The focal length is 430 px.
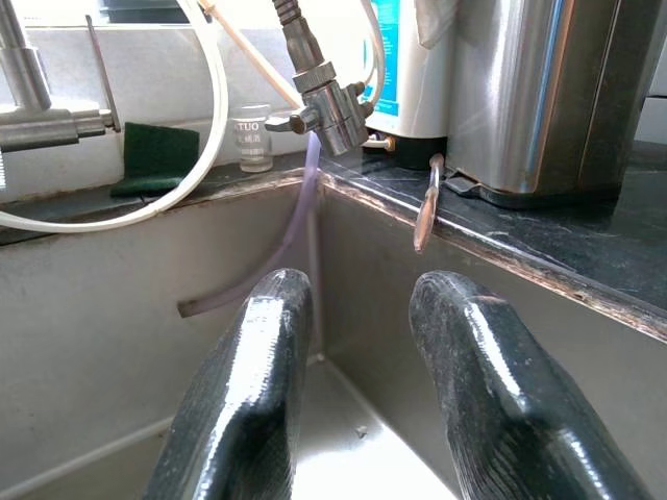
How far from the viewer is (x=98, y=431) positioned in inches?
15.01

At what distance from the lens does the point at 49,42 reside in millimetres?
302

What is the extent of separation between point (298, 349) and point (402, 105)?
1.119ft

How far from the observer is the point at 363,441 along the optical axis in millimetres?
397

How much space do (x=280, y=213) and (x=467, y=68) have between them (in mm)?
206

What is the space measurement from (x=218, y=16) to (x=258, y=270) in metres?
0.22

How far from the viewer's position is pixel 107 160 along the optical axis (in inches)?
14.24

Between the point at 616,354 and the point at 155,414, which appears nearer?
the point at 616,354

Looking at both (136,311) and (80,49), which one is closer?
(80,49)

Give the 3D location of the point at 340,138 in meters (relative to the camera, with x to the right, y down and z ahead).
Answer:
(0.002, -0.068, 0.262)

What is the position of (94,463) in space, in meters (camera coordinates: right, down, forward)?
(-0.223, 0.198, 0.383)

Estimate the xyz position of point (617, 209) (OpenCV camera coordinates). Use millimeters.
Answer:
(195, -26, 291)

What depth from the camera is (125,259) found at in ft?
1.14

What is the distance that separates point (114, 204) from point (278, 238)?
149 millimetres

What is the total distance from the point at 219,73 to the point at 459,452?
379mm

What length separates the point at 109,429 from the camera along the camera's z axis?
15.22 inches

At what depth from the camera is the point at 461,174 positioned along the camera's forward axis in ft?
1.14

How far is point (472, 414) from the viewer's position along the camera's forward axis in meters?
0.07

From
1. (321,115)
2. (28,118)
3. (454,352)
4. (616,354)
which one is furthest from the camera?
(28,118)

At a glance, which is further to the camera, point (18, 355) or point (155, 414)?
point (155, 414)

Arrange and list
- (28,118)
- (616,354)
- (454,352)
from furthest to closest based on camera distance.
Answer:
1. (28,118)
2. (616,354)
3. (454,352)

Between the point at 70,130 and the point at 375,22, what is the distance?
23.7cm

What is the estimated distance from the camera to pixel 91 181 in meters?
0.36
